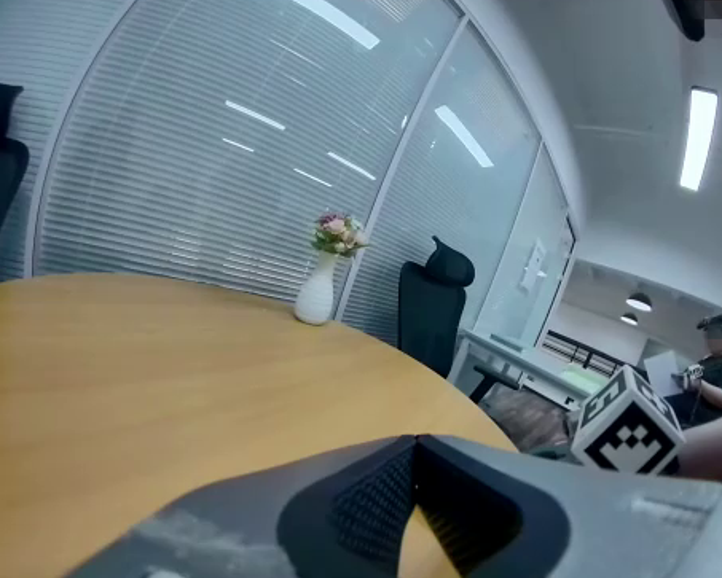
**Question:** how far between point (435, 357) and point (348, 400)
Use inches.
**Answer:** 31.1 in

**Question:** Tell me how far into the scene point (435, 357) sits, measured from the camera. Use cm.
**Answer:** 103.5 cm

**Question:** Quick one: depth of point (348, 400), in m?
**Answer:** 0.348 m

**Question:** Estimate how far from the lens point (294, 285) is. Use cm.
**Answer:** 89.4 cm

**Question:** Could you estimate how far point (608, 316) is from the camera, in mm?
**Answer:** 2698 mm

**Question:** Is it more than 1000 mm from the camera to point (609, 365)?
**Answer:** Yes

